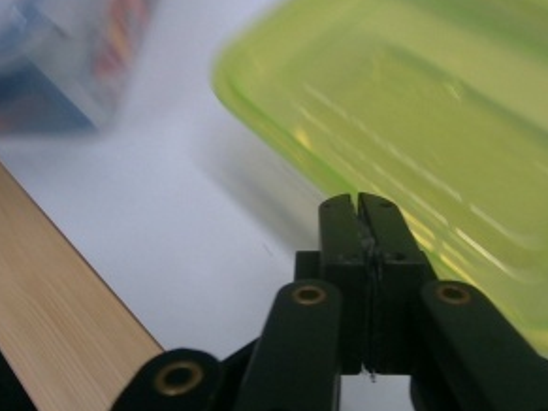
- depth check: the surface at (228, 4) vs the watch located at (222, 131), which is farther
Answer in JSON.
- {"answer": null}
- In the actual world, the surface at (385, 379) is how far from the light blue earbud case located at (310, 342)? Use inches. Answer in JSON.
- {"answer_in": null}
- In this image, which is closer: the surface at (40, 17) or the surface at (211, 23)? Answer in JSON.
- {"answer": "surface at (40, 17)"}
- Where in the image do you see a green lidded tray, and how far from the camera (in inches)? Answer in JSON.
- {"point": [522, 157], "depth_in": 6.3}
